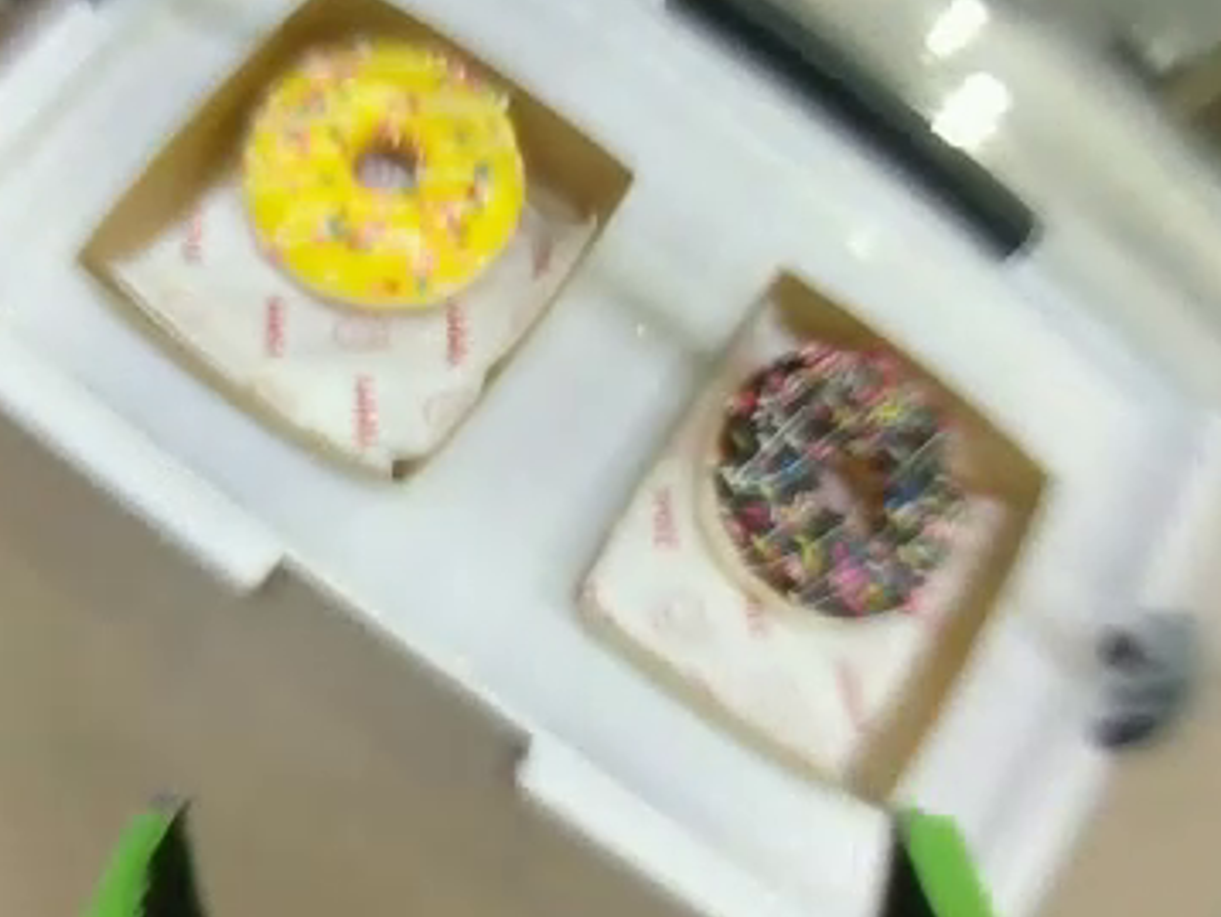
Side to side, the width of the yellow donut at (387, 178) is about 90 mm.
From the lens, the yellow donut at (387, 178) is about 403 mm away.
